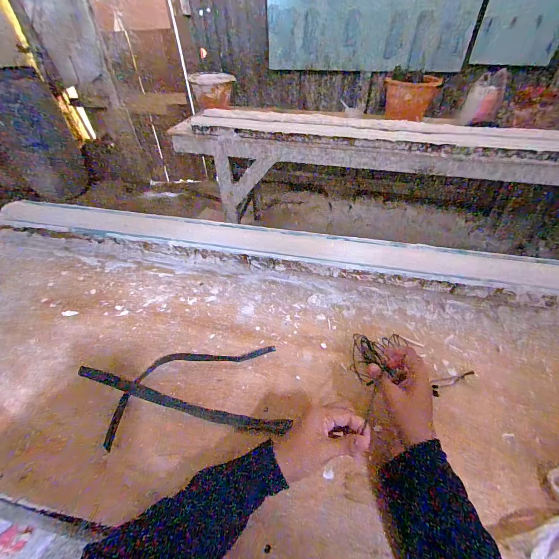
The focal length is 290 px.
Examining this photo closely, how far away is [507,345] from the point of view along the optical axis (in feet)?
1.730

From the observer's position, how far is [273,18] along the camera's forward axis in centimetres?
195.6

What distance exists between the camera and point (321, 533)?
1.119ft

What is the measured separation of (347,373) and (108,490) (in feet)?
1.216

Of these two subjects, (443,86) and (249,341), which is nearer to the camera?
(249,341)

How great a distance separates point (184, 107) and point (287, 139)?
157.3cm

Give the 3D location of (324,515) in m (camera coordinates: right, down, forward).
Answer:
(0.054, 0.284, 0.351)

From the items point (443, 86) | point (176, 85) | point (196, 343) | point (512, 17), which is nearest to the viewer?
point (196, 343)

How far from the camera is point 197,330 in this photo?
55.6cm

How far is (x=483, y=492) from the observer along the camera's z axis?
369 millimetres

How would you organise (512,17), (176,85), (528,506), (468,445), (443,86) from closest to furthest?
(528,506), (468,445), (443,86), (512,17), (176,85)

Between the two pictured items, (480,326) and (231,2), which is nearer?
(480,326)

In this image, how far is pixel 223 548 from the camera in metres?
0.318

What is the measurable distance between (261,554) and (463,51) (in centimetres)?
249.5

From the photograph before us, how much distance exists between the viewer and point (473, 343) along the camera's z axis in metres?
0.533

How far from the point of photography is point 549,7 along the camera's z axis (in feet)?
5.216

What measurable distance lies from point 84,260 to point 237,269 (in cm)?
36.4

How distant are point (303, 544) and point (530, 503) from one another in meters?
0.279

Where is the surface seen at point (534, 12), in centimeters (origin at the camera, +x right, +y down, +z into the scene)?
(142.4, -148.9, 162.5)

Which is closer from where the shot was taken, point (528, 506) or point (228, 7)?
point (528, 506)

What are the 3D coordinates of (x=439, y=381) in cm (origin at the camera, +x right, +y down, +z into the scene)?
(26.3, 16.7, 47.8)

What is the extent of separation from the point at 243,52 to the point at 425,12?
3.960ft

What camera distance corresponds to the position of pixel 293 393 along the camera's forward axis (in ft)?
1.520
